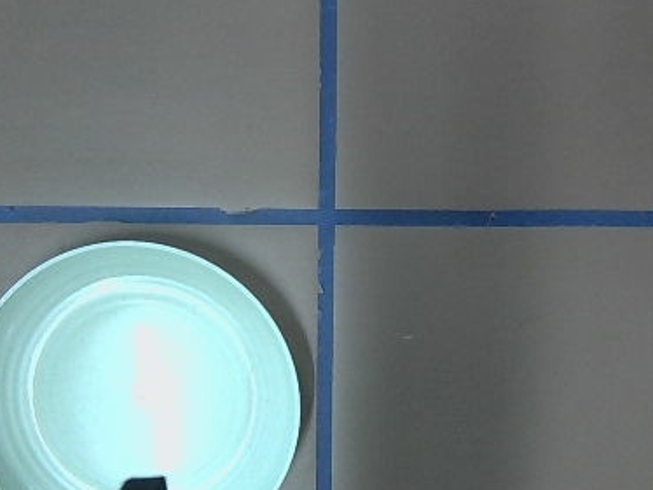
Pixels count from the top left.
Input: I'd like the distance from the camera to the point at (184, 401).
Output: about 50.3cm
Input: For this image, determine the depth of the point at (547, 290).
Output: about 49.6cm
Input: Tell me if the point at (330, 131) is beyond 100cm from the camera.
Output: nope
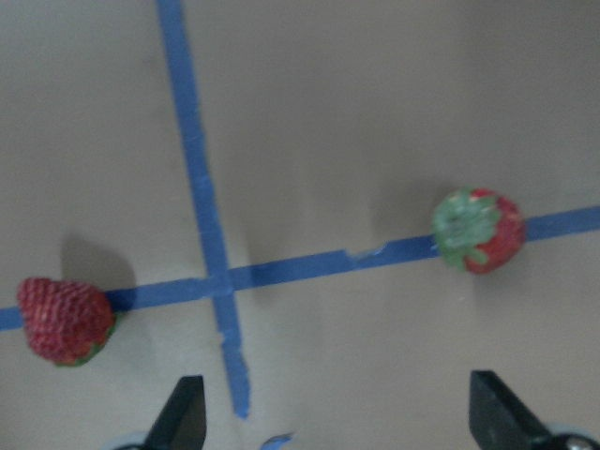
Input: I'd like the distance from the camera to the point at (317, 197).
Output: about 17.7cm
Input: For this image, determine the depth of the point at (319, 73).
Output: about 16.8cm
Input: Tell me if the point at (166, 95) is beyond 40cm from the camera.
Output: nope
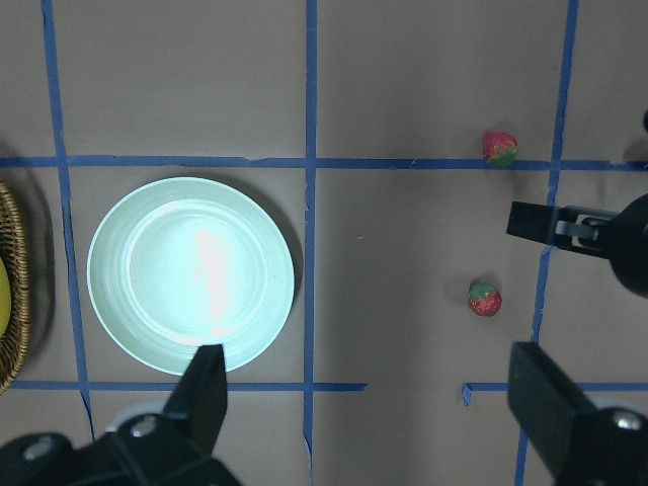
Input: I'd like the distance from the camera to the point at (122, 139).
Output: about 45.2cm
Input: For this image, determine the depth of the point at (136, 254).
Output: about 46.9cm
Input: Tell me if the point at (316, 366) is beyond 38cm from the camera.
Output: yep
